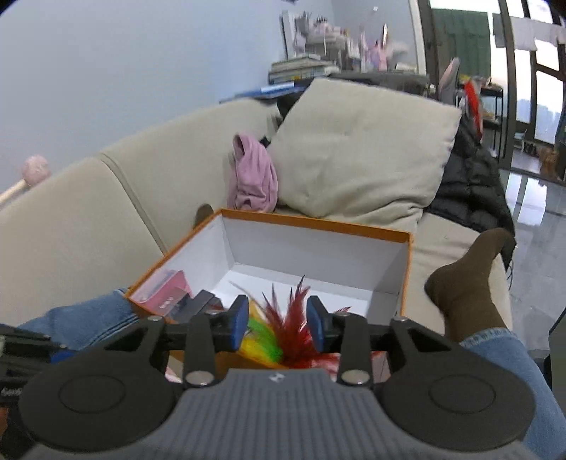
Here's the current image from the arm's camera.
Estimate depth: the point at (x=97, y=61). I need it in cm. ~46.4 centimetres
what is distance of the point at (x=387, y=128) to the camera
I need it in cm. ~52.0 centimetres
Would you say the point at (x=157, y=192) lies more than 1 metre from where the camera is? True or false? false
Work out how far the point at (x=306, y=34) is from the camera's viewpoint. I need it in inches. ~45.6 inches
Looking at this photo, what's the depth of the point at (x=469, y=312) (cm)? ~28.9 centimetres
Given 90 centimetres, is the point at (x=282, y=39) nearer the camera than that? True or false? false
